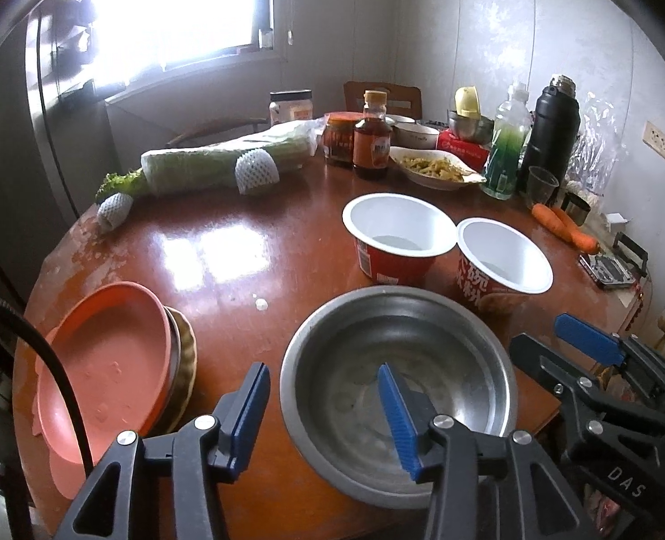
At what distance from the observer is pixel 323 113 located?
1.325 m

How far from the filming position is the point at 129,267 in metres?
0.274

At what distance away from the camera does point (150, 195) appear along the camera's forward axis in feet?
1.263

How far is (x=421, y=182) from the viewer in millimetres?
436

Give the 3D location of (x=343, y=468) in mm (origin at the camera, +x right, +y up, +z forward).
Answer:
(6, -100, 114)

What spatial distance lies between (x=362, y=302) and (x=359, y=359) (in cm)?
4.0

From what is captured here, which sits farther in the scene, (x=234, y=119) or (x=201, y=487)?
(x=234, y=119)

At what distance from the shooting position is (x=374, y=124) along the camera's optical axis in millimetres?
398

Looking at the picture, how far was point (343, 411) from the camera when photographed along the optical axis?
16.5 centimetres

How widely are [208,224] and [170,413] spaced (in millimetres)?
265

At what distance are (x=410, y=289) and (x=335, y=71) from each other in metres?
1.471

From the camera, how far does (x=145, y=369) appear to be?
145 mm

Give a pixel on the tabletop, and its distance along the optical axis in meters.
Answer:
(222, 253), 0.291 meters

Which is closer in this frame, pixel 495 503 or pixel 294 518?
pixel 495 503

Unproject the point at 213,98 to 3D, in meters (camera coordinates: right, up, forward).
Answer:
(-0.563, 0.851, 1.066)

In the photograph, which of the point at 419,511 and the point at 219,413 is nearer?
the point at 219,413

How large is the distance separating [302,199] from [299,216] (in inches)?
1.96

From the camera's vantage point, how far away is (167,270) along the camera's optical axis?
271 mm
